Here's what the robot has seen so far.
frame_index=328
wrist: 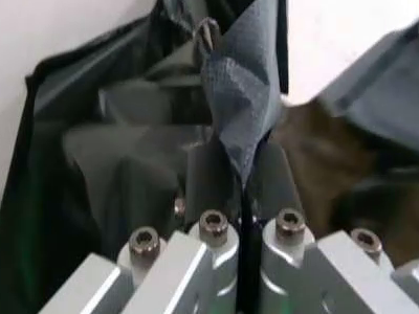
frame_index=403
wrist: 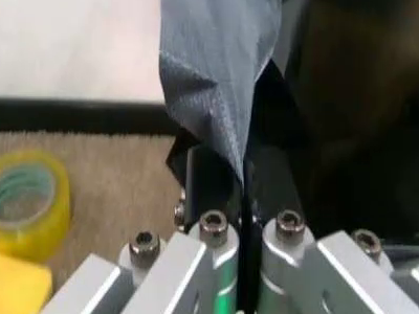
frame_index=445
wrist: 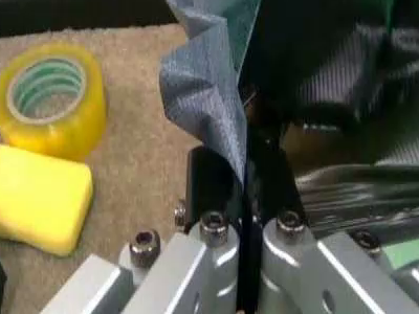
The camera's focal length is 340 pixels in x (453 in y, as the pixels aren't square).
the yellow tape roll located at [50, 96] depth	43 centimetres.
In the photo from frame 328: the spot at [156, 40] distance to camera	42 centimetres.
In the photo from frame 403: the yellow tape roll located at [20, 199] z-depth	47 centimetres.
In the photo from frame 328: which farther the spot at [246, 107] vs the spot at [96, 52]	The spot at [96, 52].
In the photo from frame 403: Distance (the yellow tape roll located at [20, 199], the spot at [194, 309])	47 centimetres.
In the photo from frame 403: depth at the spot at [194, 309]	8 centimetres.
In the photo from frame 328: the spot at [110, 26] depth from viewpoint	42 centimetres.
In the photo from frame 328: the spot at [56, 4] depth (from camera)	38 centimetres.
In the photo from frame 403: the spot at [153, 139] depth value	59 centimetres.
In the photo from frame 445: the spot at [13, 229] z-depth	32 centimetres.
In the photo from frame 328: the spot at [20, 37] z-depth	38 centimetres.
